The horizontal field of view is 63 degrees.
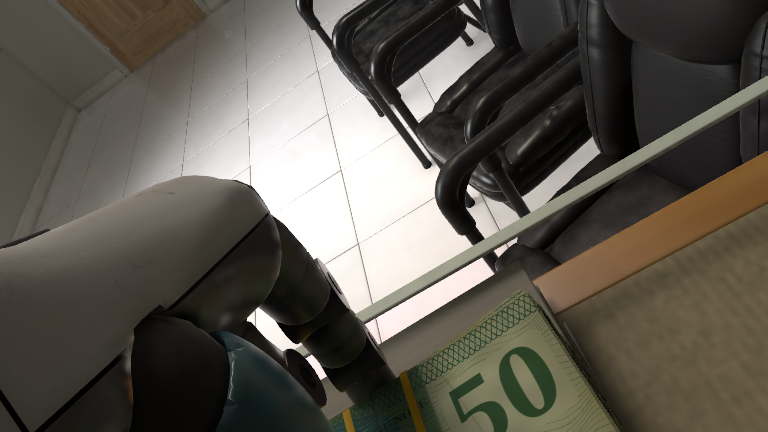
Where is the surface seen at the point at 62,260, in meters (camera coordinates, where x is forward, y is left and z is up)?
(0.089, 0.046, -0.006)

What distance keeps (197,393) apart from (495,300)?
0.206 meters

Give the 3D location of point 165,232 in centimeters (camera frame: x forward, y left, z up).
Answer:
(11.0, 3.9, -0.3)

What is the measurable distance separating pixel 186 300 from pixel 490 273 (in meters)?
1.685

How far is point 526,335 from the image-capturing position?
7.86 inches

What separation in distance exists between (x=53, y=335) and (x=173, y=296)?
0.024 metres

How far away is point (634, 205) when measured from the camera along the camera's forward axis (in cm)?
112.7

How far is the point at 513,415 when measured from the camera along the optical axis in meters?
0.187

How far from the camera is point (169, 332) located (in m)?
0.096

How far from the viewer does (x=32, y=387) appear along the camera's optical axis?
0.074m

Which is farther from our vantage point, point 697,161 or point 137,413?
point 697,161

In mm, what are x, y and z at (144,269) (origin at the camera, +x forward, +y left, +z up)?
(100, 38, -9)

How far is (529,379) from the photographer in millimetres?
190

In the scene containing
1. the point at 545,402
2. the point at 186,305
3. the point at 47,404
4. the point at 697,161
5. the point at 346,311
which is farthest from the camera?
the point at 697,161

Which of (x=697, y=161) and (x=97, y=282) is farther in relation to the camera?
(x=697, y=161)

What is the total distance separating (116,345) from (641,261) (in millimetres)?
257

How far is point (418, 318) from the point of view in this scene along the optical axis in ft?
5.874

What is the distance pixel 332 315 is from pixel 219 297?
91 mm

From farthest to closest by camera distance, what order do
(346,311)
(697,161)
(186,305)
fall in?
(697,161)
(346,311)
(186,305)

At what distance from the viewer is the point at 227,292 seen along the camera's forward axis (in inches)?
4.78

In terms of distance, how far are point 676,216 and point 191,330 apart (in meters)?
0.258

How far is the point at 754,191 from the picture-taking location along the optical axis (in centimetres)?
28.1

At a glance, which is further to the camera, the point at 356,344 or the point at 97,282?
the point at 356,344
